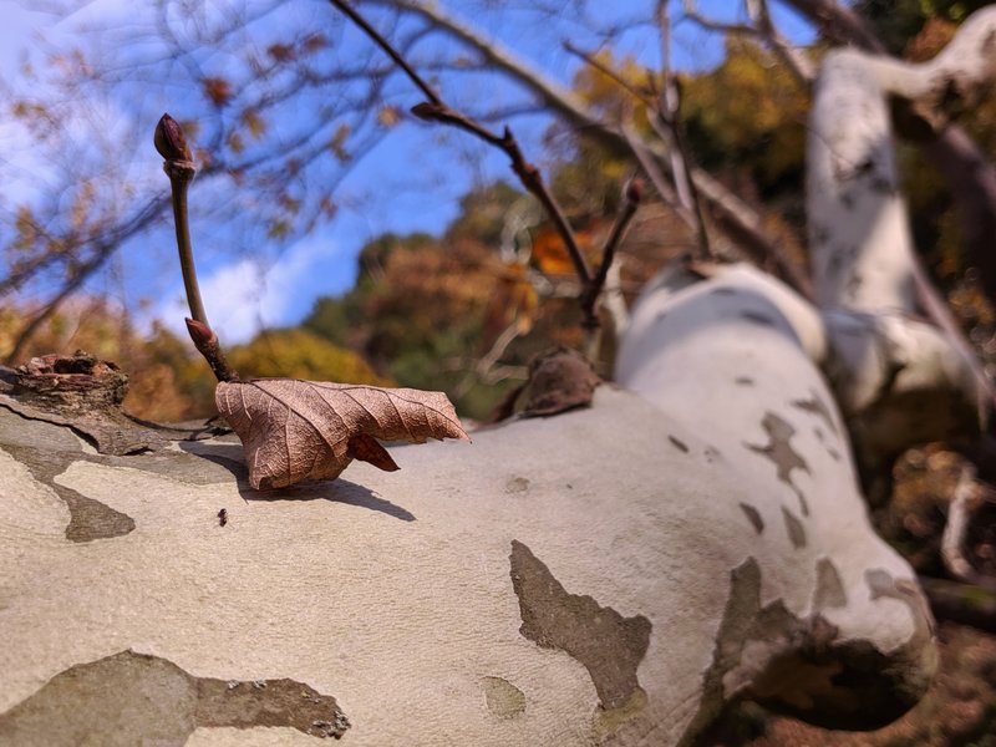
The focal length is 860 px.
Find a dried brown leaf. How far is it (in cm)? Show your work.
Location: (326, 426)
Edge pixels: (234, 428), (458, 421)
Apparent size = √((458 − 234)² + (428 − 421)²) = 224 px
Real size ≈ 4.3 cm
Distance from the camera = focal length × real size / apparent size = 860 × 4.3 / 224 = 16.5 cm
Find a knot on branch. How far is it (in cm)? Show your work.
Location: (71, 381)
Edge pixels: (8, 376), (127, 385)
Apparent size = √((127 − 8)² + (385 − 376)²) = 119 px
Real size ≈ 2.4 cm
Distance from the camera = focal length × real size / apparent size = 860 × 2.4 / 119 = 17.3 cm
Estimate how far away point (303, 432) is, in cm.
16.1
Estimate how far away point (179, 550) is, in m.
0.15
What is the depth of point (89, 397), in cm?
17.6
